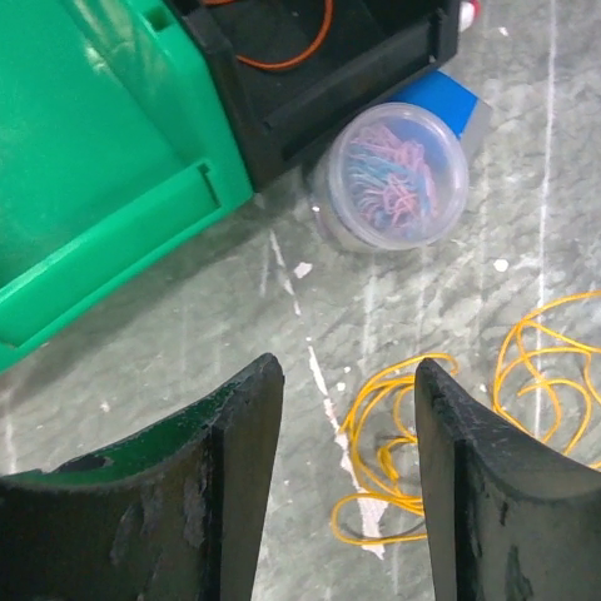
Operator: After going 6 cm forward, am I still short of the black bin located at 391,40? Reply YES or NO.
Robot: YES
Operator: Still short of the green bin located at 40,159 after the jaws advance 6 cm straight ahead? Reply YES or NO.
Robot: YES
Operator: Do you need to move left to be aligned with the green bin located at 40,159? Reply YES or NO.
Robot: YES
